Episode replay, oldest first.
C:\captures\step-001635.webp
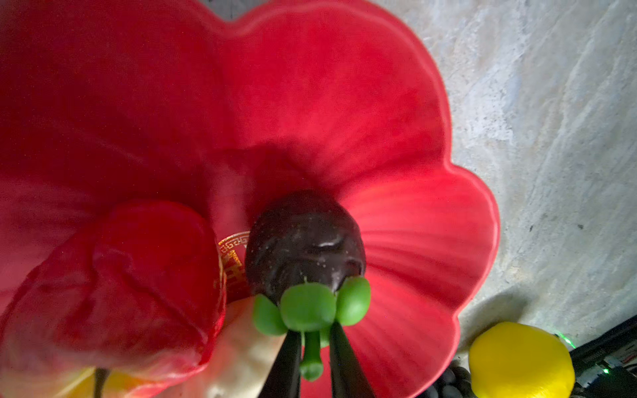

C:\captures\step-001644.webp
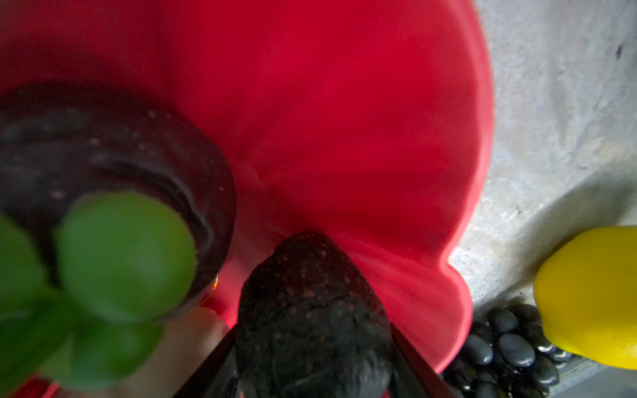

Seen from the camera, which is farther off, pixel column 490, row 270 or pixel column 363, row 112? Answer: Pixel column 490, row 270
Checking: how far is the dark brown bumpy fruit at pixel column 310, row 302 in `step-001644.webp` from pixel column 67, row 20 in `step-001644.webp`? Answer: 3.6 inches
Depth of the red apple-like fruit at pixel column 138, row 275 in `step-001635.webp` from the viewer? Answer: 2.8 inches
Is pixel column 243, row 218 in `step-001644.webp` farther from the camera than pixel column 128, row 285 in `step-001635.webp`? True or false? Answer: True
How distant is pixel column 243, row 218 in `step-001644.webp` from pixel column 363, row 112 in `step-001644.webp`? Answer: 2.7 inches
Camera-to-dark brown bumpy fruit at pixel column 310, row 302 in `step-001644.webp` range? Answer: 2.5 inches
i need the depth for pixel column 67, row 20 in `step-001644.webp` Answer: 2.1 inches
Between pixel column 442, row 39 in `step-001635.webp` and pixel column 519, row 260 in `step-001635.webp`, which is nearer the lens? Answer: Pixel column 442, row 39 in `step-001635.webp`
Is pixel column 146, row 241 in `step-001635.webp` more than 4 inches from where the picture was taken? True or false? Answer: False
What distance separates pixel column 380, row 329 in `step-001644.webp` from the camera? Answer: 2.6 inches
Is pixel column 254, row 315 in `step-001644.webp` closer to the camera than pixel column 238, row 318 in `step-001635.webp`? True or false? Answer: True
